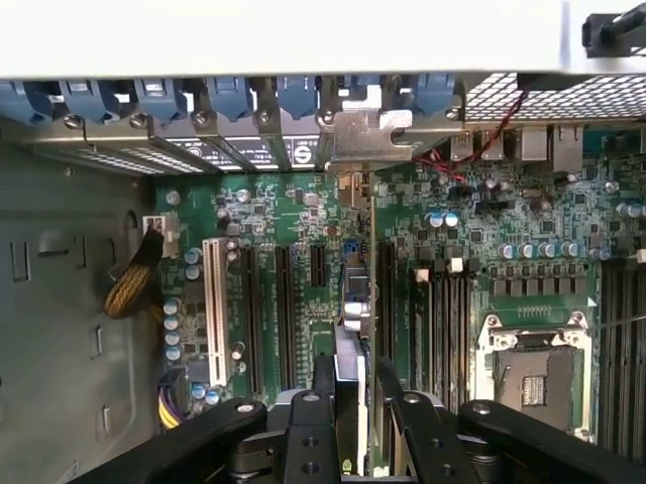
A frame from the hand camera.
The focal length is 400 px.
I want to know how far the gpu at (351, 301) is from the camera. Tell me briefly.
Depth: 14.6 centimetres.
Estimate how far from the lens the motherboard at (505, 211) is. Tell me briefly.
It's about 24.3 centimetres away.
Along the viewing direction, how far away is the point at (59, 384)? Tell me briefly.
About 15.3 centimetres from the camera.
